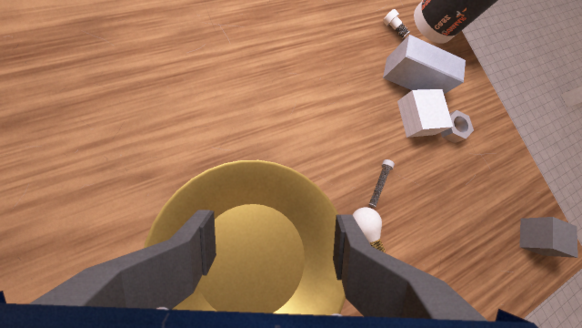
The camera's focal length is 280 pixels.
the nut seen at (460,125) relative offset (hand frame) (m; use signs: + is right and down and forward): (0.213, -0.018, 0.239)
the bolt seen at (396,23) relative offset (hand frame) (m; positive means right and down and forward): (0.134, -0.141, 0.276)
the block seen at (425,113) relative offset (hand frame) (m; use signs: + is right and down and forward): (0.152, -0.036, 0.205)
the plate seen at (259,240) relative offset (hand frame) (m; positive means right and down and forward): (-0.024, 0.071, 0.116)
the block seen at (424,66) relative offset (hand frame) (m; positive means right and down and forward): (0.149, -0.085, 0.214)
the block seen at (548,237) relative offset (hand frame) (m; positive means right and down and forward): (0.288, 0.096, 0.170)
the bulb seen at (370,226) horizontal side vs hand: right
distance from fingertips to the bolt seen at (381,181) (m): 0.201
